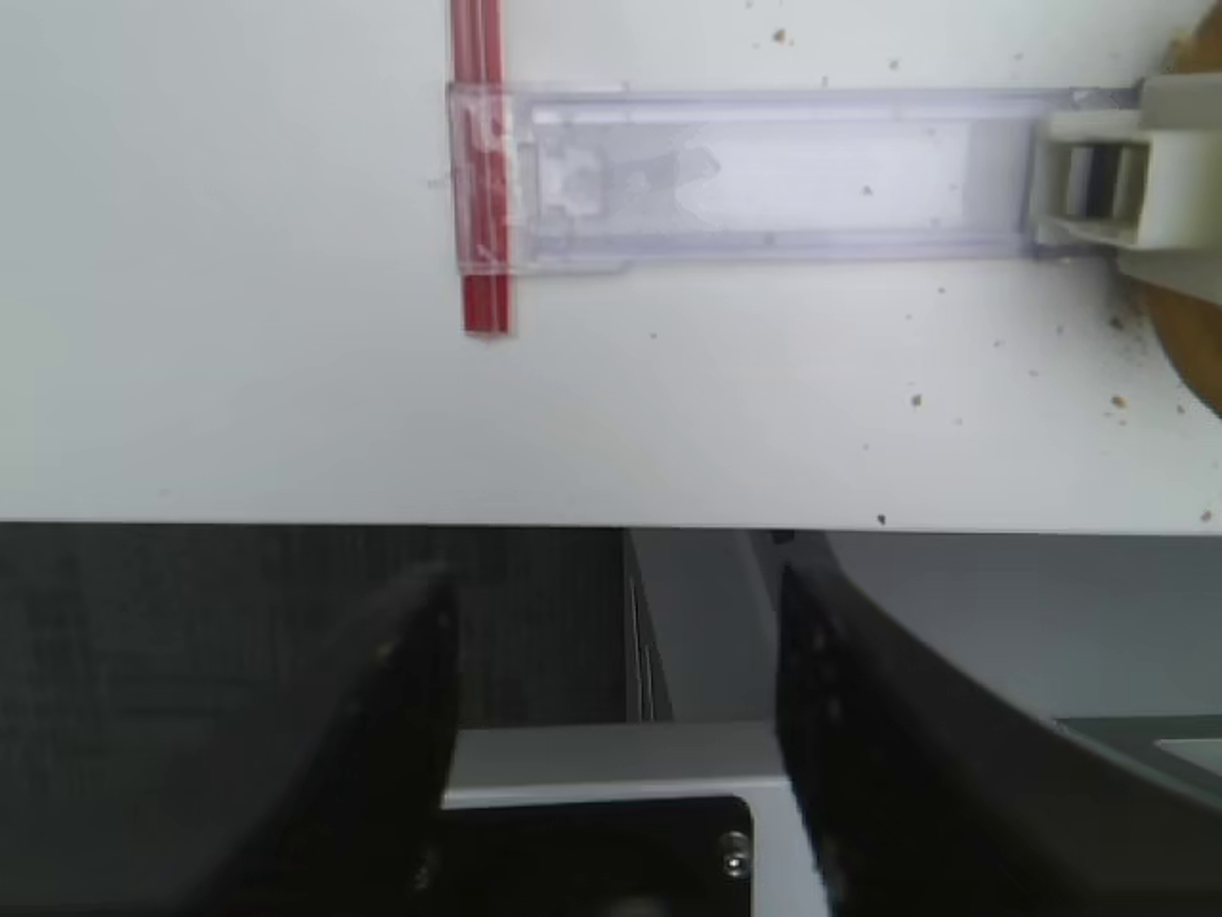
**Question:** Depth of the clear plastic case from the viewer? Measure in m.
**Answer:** roughly 0.201 meters

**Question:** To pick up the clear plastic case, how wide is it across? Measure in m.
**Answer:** roughly 0.034 meters

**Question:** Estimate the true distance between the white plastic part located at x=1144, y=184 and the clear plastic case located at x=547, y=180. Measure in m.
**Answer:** roughly 0.113 meters

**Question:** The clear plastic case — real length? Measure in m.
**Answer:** roughly 0.122 meters

